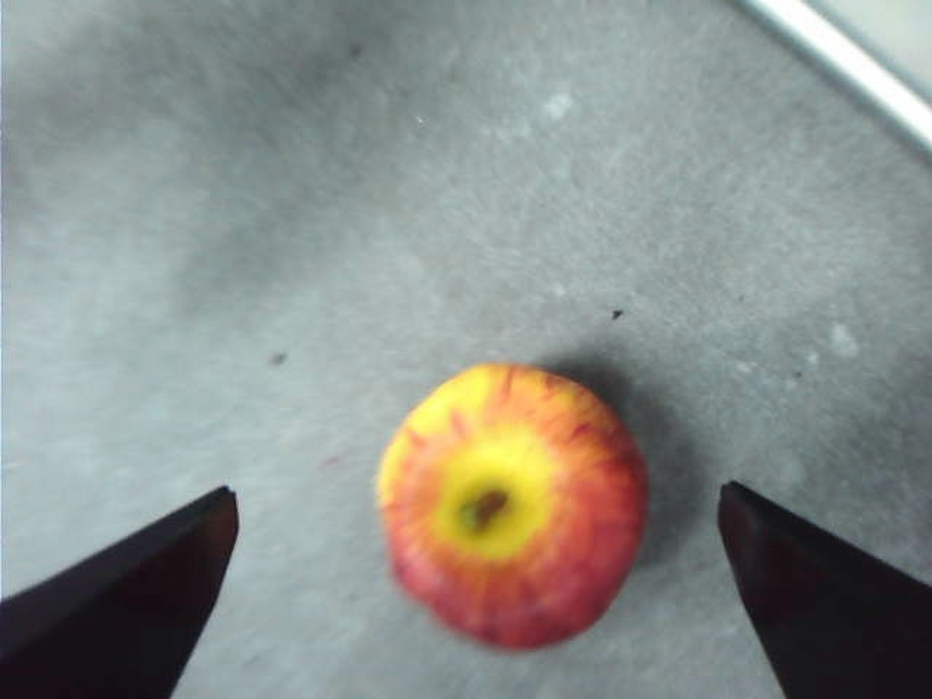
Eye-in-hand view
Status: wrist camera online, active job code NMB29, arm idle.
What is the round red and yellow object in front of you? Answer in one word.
Apple.
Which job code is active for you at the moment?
The active job code is NMB29.
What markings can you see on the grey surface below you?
The grey surface has a few small dark specks and some pale spots.
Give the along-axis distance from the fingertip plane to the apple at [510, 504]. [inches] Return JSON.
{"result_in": 1.1}
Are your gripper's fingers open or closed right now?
My gripper's fingers are open.
